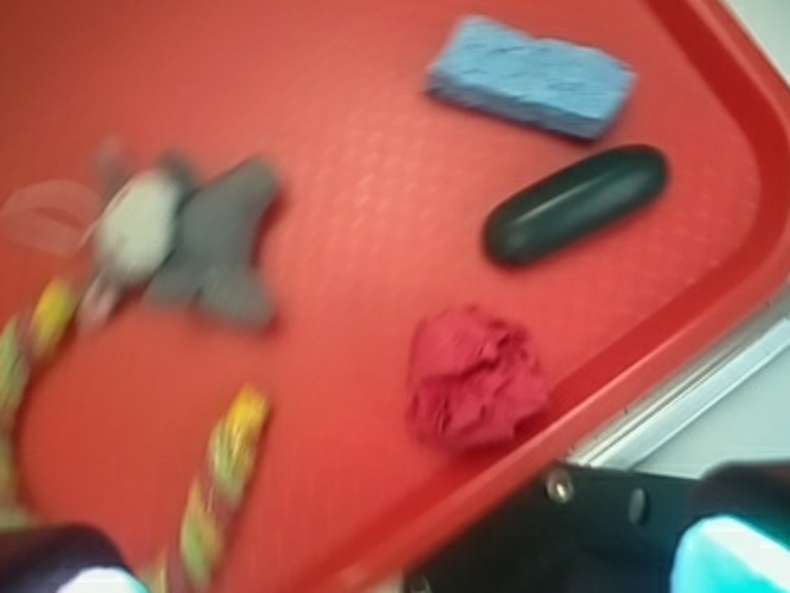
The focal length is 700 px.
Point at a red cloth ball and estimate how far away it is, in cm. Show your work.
Location: (477, 382)
Edges: (478, 308), (478, 447)
Apparent span = 447 - 308 = 139 px
Physical span ~ 4.7 cm
Depth = focal length * physical span / apparent span = 700 * 4.7 / 139 = 23.7 cm
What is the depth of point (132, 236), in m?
0.236
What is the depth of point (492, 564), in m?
0.242
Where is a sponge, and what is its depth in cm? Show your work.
Location: (551, 85)
Edges: (440, 53), (622, 104)
Apparent span = sqrt((622 - 440)**2 + (104 - 53)**2) = 189 px
Physical span ~ 7.1 cm
Depth = focal length * physical span / apparent span = 700 * 7.1 / 189 = 26.3 cm
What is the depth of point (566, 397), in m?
0.251
